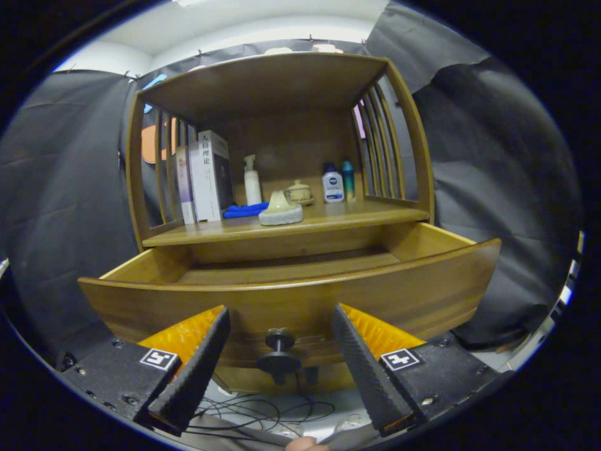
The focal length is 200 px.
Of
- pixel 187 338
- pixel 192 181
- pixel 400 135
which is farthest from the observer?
pixel 400 135

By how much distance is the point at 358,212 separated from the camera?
372 mm

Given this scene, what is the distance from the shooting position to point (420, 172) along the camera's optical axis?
306 mm

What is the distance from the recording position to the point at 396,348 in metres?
0.08

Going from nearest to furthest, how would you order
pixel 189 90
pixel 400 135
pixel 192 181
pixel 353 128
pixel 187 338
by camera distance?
pixel 187 338 < pixel 189 90 < pixel 192 181 < pixel 353 128 < pixel 400 135

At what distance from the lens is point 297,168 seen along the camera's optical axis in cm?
61.9

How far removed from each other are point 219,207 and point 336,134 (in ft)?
1.48

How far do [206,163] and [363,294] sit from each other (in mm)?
469

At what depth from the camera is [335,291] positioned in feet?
0.45

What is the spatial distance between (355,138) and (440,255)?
22.65 inches

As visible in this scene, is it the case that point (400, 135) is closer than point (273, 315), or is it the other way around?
point (273, 315)

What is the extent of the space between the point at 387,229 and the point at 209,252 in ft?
1.37

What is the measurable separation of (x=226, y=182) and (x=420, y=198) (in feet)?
1.63

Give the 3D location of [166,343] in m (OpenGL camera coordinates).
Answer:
(-0.070, -0.072, -0.071)

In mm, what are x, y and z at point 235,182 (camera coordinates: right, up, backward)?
(-207, 160, -616)

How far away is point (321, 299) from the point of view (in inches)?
5.45

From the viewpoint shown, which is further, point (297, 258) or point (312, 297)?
point (297, 258)

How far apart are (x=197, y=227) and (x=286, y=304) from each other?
0.33 metres

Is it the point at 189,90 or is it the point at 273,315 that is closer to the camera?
the point at 273,315

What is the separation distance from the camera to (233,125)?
0.57 meters

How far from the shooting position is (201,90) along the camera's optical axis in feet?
1.08

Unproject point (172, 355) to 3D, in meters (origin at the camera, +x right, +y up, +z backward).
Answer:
(-0.056, -0.068, -0.058)

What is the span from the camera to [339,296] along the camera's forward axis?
13.9 cm
